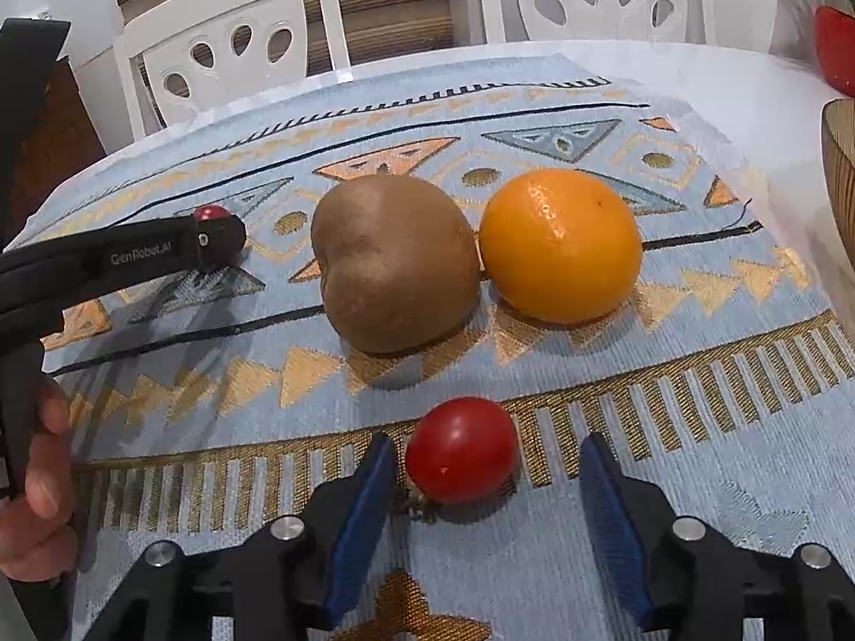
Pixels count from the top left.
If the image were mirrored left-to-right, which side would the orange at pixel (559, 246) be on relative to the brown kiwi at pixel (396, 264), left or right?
left
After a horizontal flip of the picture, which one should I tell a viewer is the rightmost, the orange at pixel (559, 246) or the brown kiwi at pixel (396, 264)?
the brown kiwi
